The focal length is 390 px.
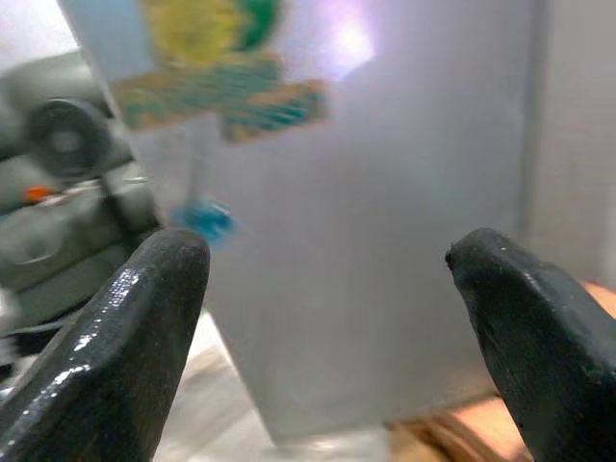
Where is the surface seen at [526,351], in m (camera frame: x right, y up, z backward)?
(0.040, -0.023, -0.071)

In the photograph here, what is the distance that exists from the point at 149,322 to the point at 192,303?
0.92 inches

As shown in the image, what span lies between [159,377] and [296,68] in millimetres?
307

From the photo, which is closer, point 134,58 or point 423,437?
point 134,58

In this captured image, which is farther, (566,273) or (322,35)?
(322,35)

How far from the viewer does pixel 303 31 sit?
0.32m

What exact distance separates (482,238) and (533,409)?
0.120ft

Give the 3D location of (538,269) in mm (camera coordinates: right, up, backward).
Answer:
(42, -8, -72)

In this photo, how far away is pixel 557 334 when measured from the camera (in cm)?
6.3

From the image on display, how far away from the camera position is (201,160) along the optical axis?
360 mm

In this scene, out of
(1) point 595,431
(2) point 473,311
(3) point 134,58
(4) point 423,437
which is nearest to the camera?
(1) point 595,431

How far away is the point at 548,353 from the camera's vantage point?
65 mm

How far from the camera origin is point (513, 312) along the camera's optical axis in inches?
2.93

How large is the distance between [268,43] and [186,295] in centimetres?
28.7

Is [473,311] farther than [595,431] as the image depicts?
Yes

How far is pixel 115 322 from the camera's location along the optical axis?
0.06 meters

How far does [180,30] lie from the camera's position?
0.31m

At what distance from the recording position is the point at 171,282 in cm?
7.4

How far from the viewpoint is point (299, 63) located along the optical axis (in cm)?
33.0

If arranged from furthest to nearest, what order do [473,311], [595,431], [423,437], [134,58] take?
[423,437], [134,58], [473,311], [595,431]

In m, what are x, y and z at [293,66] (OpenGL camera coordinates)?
(-0.014, 0.135, -0.331)

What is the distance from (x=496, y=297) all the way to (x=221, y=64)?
0.30 m

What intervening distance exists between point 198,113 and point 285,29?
101 mm
